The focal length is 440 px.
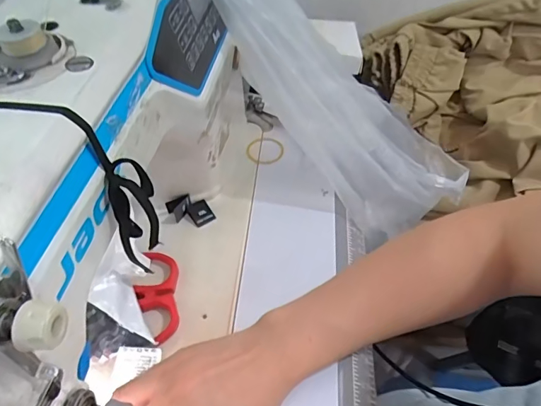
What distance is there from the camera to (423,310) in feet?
1.053

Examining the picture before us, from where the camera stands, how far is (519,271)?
0.303m

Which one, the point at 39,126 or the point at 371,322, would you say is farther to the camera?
the point at 371,322

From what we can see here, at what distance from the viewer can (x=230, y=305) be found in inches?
14.70

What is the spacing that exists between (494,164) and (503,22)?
21.6 cm

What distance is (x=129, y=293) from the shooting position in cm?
35.4

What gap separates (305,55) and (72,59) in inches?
8.44

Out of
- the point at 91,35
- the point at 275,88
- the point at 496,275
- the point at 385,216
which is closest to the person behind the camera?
the point at 91,35

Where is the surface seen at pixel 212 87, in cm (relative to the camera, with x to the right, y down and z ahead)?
(-4.4, -8.9, 33.5)

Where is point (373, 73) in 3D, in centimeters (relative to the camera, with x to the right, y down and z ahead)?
(15.5, -19.5, 66.0)

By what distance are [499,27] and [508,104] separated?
4.67 inches

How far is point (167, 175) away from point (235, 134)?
127 mm

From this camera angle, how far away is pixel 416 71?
64.4cm

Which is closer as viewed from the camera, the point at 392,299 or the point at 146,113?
the point at 146,113

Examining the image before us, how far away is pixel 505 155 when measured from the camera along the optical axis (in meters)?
0.588

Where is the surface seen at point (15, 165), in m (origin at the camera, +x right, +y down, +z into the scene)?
(-0.099, -0.015, 0.169)

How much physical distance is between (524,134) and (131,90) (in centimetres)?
52.6

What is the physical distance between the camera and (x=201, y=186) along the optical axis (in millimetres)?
428

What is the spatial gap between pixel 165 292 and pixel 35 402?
19.1 cm

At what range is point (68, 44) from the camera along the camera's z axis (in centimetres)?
22.5

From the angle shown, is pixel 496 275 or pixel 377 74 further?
pixel 377 74

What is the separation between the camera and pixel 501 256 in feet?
0.999

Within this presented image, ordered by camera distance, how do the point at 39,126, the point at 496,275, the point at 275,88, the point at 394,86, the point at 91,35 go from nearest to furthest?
1. the point at 39,126
2. the point at 91,35
3. the point at 496,275
4. the point at 275,88
5. the point at 394,86
